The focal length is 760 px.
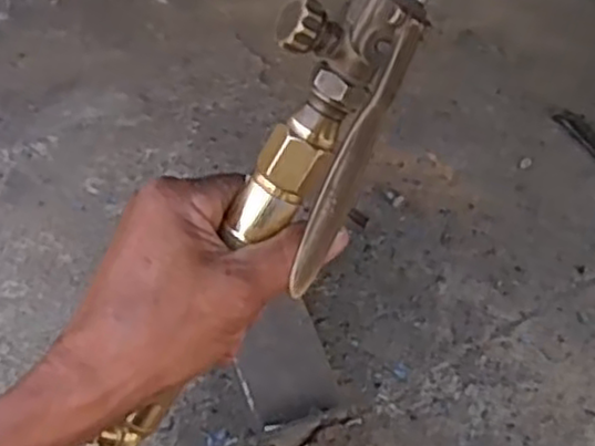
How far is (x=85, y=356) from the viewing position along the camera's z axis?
1.018 ft

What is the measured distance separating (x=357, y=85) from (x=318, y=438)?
1.722 feet

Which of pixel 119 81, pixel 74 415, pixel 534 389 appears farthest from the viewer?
pixel 119 81

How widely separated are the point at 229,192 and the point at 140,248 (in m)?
0.050

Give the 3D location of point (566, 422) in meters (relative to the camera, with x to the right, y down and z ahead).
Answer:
(0.306, 0.228, 0.877)

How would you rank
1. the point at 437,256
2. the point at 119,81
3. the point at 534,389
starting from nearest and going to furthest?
the point at 534,389 < the point at 437,256 < the point at 119,81

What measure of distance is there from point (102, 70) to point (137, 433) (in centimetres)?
84.4

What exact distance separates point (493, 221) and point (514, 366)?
20.7 centimetres

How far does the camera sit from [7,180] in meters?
1.020

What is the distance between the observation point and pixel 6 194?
3.310 ft

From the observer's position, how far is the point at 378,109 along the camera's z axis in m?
0.291

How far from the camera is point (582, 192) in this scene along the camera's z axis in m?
1.056

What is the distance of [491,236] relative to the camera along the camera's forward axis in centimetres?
101.2

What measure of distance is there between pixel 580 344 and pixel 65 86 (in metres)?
0.788

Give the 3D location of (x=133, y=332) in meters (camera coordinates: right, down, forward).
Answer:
(-0.067, 0.044, 0.306)

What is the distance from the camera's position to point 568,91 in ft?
3.795

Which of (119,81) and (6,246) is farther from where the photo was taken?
(119,81)

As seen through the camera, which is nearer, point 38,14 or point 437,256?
point 437,256

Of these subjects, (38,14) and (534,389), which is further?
(38,14)

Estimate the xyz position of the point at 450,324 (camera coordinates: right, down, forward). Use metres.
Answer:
(0.186, 0.125, 0.939)

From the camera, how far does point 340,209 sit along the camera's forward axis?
0.985ft

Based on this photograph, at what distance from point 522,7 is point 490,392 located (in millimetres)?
696

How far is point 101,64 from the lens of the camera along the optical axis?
3.727ft
